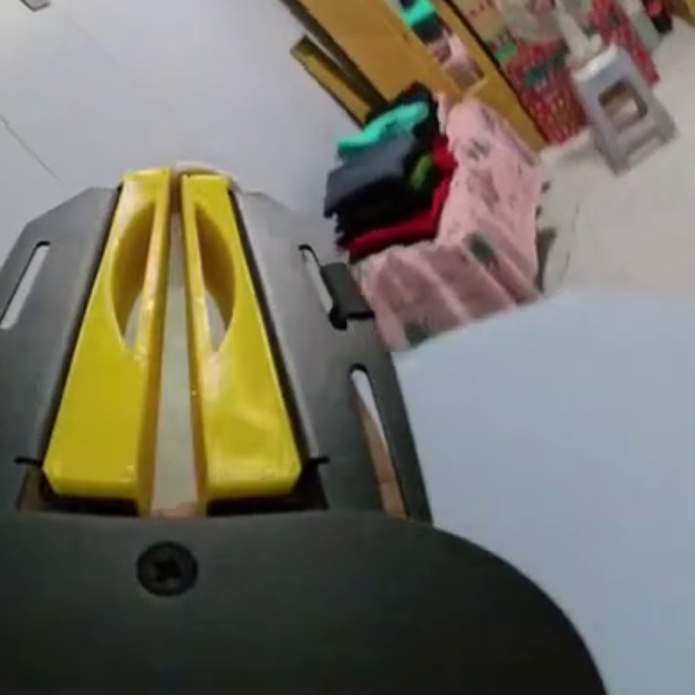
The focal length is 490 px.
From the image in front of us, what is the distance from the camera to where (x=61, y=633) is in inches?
1.72

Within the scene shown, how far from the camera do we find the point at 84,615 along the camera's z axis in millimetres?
46

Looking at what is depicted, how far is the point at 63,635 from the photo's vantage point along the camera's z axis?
44 mm

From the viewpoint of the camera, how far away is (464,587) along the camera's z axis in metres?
0.06

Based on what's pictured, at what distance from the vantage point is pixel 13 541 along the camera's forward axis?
47 mm

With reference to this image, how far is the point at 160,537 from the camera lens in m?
0.05

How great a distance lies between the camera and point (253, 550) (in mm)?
56

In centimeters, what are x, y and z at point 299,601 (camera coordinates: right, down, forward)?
(-0.3, 2.8, 5.4)

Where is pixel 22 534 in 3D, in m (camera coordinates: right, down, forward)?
(-0.034, 0.024, 0.048)

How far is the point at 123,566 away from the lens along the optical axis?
0.05m

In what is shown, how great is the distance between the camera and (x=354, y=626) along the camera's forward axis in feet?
0.18
